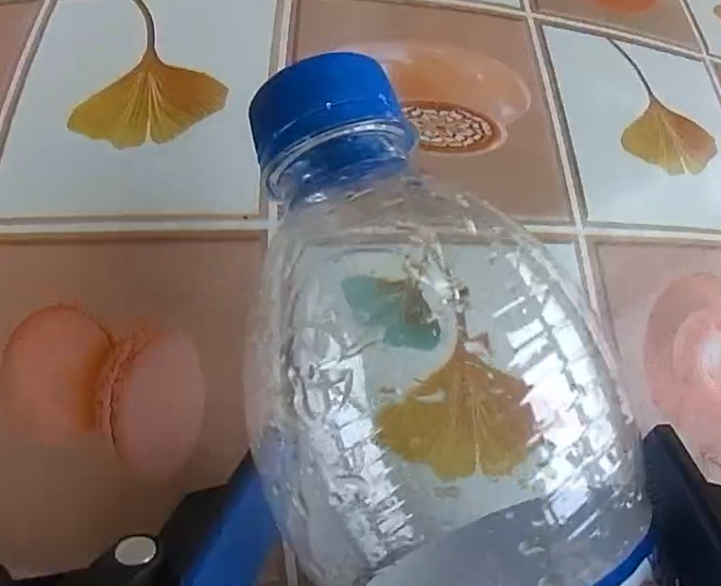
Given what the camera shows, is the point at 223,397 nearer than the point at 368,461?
No

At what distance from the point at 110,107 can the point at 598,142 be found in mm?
169

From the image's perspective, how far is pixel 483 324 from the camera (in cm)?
8.1

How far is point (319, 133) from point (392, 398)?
0.049 meters

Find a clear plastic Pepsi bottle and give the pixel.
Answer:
[455,370]

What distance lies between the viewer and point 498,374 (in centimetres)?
7.8

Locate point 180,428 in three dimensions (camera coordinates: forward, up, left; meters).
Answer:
(0.142, -0.034, 0.047)

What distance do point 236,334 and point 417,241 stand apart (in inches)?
3.14

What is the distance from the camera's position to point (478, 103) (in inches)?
7.54

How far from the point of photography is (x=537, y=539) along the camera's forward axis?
2.83 inches

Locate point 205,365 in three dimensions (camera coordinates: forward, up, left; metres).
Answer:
(0.149, -0.019, 0.041)

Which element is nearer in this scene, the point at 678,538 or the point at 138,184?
the point at 678,538

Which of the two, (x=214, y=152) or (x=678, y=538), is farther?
(x=214, y=152)

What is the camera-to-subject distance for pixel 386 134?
0.102 metres

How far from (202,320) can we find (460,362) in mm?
93

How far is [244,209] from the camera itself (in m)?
0.165

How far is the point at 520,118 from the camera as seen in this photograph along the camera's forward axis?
0.630 feet

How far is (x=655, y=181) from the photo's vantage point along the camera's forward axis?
0.193 m
